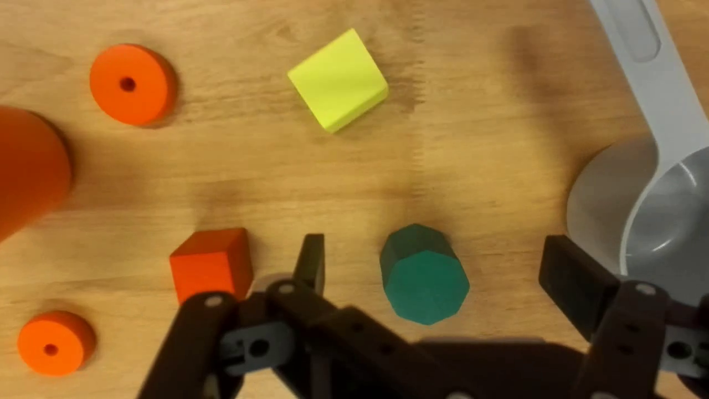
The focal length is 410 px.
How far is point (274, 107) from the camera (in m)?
0.203
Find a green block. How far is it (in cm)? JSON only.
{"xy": [426, 285], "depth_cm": 18.6}
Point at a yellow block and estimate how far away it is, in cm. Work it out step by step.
Location: (338, 80)
Edge pixels: (307, 105), (373, 60)
Size in pixels = √((373 − 307)² + (105 − 60)²) = 80 px
True size ≈ 3.4 cm
Depth = focal length × true size / size in pixels = 410 × 3.4 / 80 = 17.4 cm
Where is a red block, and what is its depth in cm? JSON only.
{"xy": [204, 274], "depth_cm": 18.8}
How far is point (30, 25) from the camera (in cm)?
19.0
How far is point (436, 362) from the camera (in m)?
0.078
